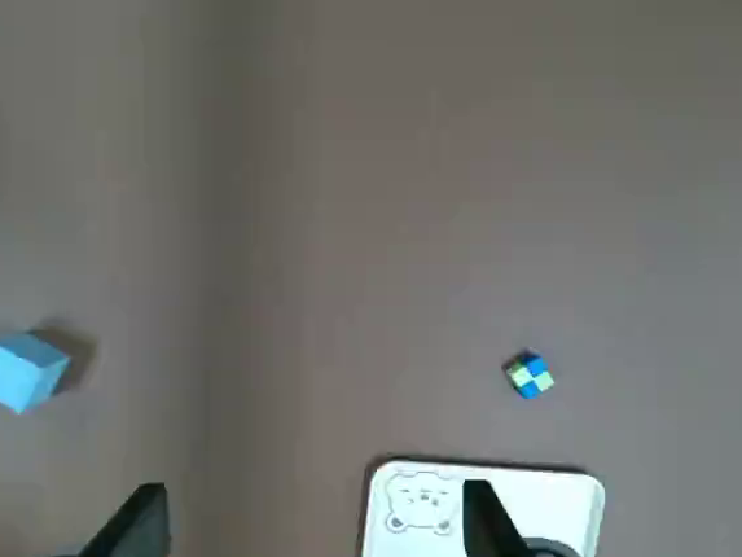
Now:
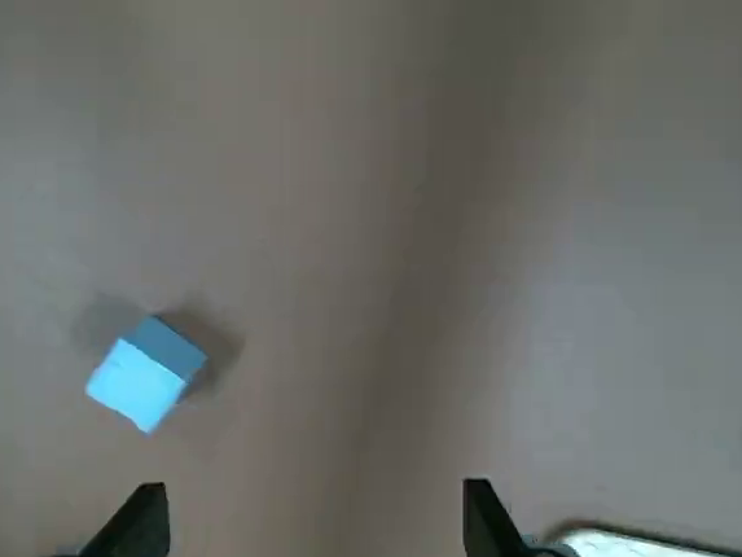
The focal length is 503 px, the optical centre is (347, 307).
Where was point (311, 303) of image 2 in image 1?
[138, 308]
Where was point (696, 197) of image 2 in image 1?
[388, 192]
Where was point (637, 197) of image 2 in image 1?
[348, 199]
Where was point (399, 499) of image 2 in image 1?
[235, 452]
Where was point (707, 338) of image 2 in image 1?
[430, 289]
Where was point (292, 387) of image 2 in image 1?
[136, 374]
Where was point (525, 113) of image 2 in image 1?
[256, 157]
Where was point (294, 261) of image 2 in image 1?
[121, 280]
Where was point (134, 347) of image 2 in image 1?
[2, 349]
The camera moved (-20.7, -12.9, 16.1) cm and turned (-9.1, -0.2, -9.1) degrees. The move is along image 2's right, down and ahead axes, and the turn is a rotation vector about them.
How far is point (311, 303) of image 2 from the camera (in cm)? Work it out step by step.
In image 1: (138, 308)
Lens distortion: small
With the camera's turn undone = (138, 308) rotated by (9.1, 0.2, 9.1) degrees = (145, 194)
Shift in x = 145 − 311 = -166 px
Pixels from centre = 145 − 347 = -202 px
Depth = (focal length × move right − pixels from centre × move ahead) ÷ shift = (503 × (-20.7) − (-202) × 16.1) ÷ (-166) = (-10412.1 − (-3252.2)) ÷ (-166) = -7159.9 ÷ (-166) = 43.1 cm
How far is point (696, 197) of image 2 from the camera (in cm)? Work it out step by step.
In image 1: (388, 192)
Lens distortion: small
With the camera's turn undone = (388, 192) rotated by (9.1, 0.2, 9.1) degrees = (417, 113)
Shift in x = 417 − 696 = -279 px
Pixels from centre = 417 − 347 = 70 px
Depth = (focal length × move right − pixels from centre × move ahead) ÷ shift = (503 × (-20.7) − 70 × 16.1) ÷ (-279) = (-10412.1 − 1127) ÷ (-279) = -11539.1 ÷ (-279) = 41.4 cm
